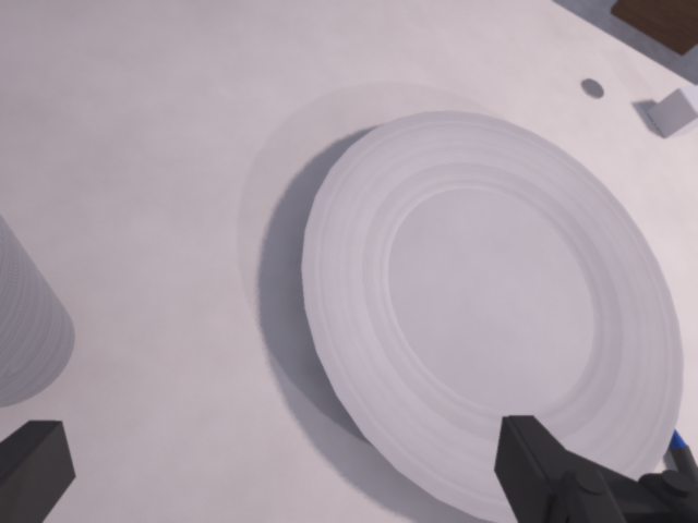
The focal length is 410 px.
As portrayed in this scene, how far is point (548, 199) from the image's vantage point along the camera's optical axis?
1.013ft

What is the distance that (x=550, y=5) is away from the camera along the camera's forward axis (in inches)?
16.78

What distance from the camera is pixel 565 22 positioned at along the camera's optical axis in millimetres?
423

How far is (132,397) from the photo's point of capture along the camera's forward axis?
0.642ft

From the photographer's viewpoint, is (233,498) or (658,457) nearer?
(233,498)

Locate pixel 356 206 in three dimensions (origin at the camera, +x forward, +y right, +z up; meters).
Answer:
(0.254, 0.004, 0.034)

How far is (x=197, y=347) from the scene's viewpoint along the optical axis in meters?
0.21

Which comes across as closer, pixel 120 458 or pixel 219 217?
pixel 120 458

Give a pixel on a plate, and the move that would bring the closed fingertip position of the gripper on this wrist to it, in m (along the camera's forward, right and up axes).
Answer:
[486, 304], offset (0.174, 0.102, 0.013)

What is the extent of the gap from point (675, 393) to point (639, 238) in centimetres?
11.1

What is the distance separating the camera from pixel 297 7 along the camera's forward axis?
1.062ft

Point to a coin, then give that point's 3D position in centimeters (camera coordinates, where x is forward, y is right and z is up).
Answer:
[592,88], at (38.9, 23.0, 16.3)

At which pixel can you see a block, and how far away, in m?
[676,112], 0.380 m

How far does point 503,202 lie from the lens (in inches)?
11.87

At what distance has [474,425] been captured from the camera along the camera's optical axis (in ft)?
0.75

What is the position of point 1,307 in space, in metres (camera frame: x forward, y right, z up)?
(0.114, -0.096, -0.013)

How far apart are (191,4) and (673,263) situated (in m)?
0.42

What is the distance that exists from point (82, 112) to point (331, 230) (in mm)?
161

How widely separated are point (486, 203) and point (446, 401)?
14.4 cm

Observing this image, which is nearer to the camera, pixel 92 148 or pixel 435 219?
pixel 92 148
